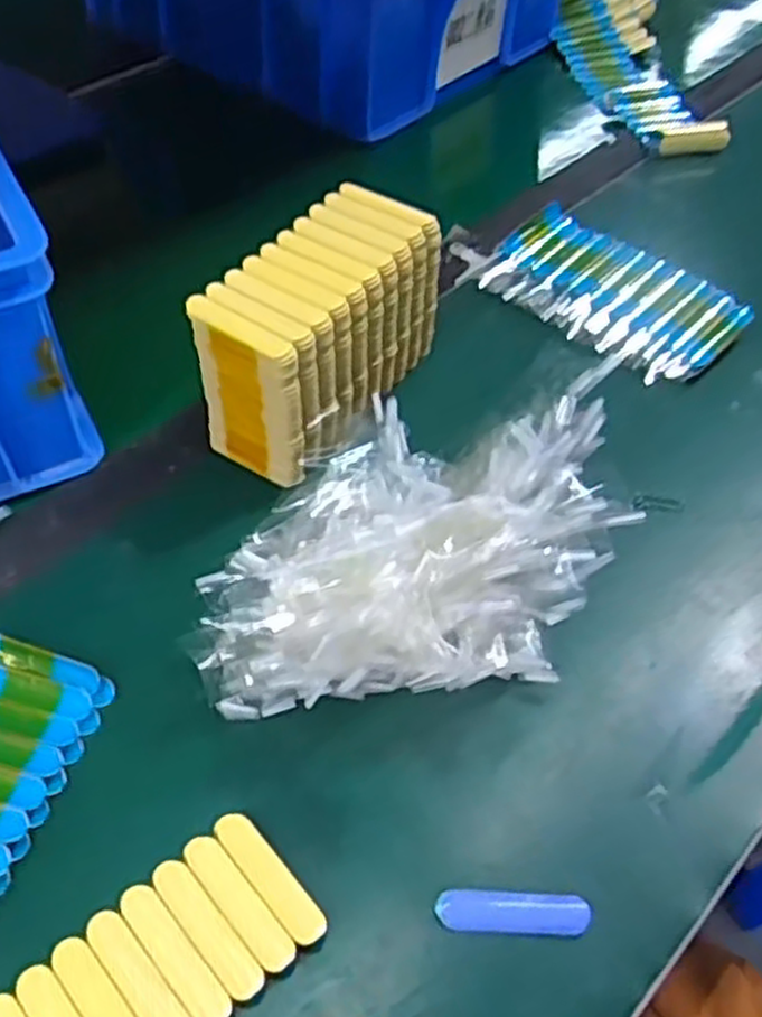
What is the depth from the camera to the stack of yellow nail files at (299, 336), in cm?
51.3
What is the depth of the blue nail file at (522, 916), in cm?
36.0
